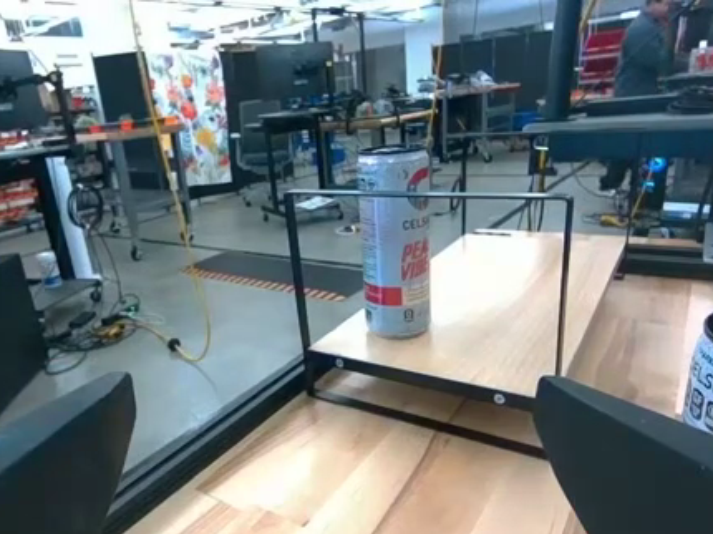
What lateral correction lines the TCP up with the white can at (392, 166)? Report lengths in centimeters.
Right: 6.7 cm.
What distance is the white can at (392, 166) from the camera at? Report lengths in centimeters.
40.9 cm.
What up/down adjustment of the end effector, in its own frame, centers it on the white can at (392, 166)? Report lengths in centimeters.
Up: 1.5 cm.
